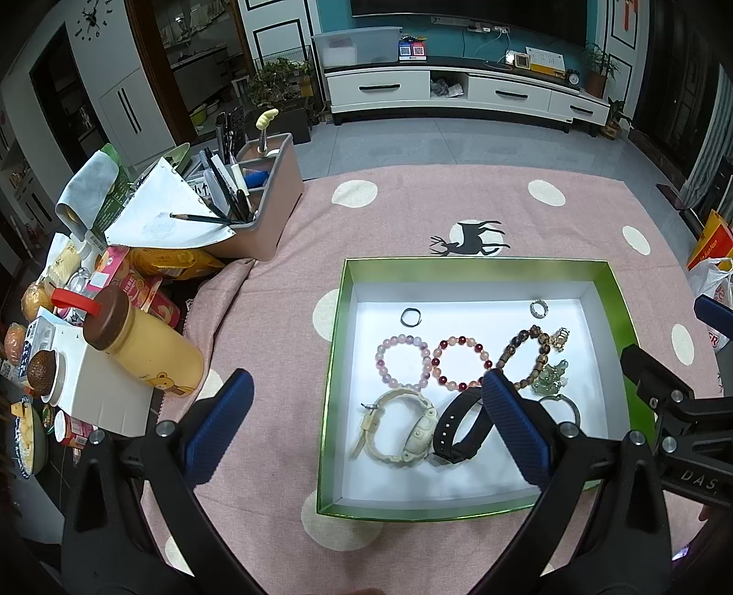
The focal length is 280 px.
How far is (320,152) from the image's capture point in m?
1.369

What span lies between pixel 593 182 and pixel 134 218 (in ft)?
2.593

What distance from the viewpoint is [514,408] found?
7.9 cm

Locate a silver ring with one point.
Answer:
[539,308]

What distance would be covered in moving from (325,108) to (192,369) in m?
1.757

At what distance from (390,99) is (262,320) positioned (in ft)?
5.250

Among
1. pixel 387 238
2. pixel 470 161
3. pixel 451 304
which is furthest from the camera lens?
pixel 470 161

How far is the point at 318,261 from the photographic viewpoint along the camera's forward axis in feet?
1.122

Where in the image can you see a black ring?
[411,317]

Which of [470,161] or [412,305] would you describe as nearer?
[412,305]

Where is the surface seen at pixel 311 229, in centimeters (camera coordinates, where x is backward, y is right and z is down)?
(-37.4, -7.5, -8.3)

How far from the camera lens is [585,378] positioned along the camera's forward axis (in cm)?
21.7

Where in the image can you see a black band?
(458, 430)

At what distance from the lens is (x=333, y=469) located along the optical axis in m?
0.173

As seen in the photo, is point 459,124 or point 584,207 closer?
point 584,207

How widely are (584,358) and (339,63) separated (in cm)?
169.9

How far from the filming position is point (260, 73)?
1.249 meters

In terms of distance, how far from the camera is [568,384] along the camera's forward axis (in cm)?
21.8

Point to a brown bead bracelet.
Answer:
(527,357)

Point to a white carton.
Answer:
(101, 389)

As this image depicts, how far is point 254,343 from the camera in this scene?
28.5 cm

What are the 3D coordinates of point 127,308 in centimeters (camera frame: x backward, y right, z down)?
(-17.6, -20.5, 1.6)

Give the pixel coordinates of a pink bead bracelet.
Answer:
(402, 362)
